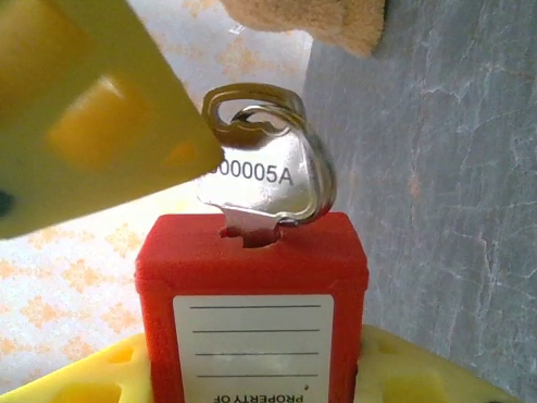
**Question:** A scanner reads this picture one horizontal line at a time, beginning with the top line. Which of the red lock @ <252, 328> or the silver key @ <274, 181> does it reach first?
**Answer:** the silver key

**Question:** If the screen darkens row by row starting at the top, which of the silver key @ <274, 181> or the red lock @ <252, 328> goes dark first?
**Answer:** the silver key

